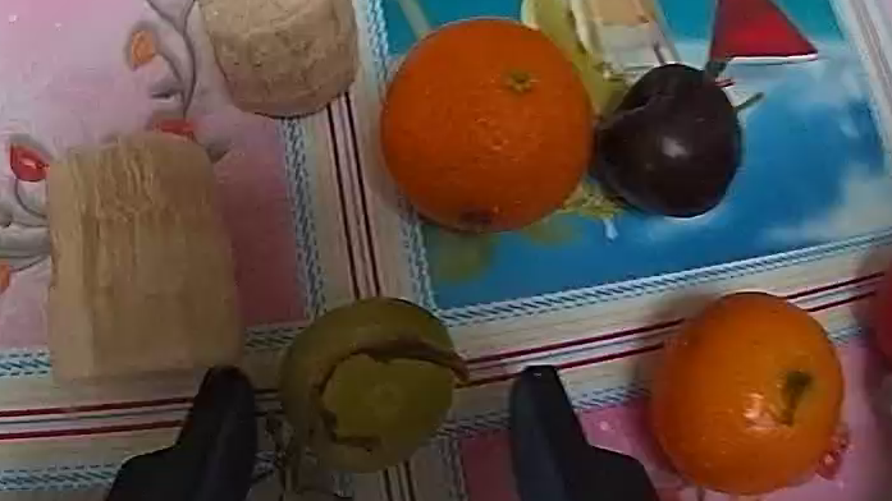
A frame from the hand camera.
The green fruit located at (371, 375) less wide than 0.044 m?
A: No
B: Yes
B
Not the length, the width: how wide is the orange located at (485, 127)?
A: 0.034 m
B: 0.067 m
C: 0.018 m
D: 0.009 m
A
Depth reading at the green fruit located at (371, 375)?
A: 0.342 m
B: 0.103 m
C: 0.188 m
B
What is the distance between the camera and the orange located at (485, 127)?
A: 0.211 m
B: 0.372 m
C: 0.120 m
C
